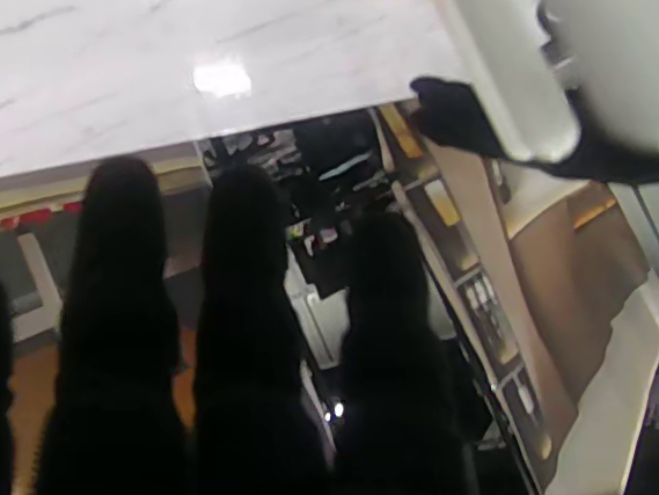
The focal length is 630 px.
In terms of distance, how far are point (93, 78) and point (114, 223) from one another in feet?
0.689

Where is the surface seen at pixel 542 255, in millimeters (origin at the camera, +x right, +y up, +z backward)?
(487, -14, -1523)

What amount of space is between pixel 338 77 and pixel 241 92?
0.094 metres

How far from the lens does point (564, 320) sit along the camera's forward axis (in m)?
1.535

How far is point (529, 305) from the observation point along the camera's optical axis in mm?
1437

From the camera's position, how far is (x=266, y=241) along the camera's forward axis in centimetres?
11.5

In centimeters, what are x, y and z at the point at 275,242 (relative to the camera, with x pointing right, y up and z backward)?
(-1.0, 0.1, -11.6)

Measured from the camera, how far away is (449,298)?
47.88 inches

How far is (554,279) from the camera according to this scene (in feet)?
5.044

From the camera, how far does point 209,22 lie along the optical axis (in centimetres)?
28.0

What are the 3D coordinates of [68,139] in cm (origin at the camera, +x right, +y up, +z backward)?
(-14.5, 6.0, -33.5)

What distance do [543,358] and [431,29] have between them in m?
1.140

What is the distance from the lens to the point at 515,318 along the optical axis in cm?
138.8

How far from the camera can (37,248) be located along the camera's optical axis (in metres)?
0.710

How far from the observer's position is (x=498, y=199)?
4.615 feet
